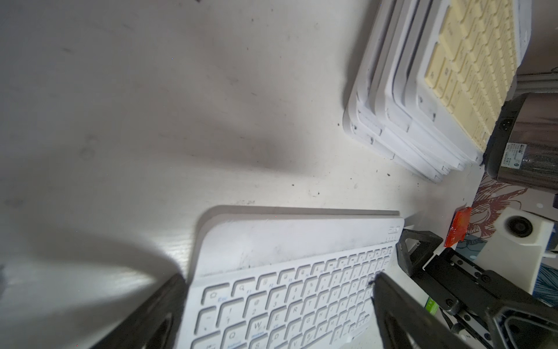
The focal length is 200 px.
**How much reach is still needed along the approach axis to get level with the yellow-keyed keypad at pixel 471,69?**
The yellow-keyed keypad at pixel 471,69: 3.8 in.

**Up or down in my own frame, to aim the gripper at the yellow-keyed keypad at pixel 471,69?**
Shift up.

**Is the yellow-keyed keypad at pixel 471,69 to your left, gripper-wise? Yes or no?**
No.

